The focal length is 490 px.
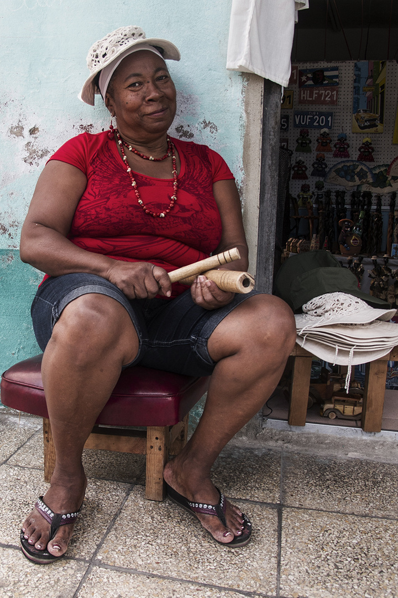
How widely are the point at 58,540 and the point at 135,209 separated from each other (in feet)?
3.66

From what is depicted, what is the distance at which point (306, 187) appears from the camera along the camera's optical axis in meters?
4.50

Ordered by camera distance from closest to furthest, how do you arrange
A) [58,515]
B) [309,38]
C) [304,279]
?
1. [58,515]
2. [304,279]
3. [309,38]

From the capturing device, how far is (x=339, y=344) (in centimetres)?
222

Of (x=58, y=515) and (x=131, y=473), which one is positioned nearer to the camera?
(x=58, y=515)

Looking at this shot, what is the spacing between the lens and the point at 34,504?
1680 millimetres

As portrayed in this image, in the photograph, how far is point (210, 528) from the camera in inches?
63.7

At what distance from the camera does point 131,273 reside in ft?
5.21

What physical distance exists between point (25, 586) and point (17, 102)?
6.64 ft

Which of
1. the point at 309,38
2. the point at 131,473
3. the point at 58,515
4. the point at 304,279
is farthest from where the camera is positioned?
the point at 309,38

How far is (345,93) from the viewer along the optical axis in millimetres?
4414

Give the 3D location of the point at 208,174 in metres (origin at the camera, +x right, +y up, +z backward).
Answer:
(0.04, 0.50, -2.00)

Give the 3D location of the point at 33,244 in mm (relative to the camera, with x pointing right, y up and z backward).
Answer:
(-571, 188, -1698)

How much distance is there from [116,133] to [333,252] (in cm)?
258

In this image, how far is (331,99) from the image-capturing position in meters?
4.43

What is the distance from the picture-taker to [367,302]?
271 cm

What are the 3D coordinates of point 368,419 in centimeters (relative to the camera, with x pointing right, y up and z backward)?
(81, -58, -236)

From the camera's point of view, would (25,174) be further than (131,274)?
Yes

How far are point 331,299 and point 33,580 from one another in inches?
67.3

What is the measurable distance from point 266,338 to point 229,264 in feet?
1.39

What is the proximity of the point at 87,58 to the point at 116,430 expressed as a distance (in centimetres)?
145

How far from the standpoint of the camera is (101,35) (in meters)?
2.24
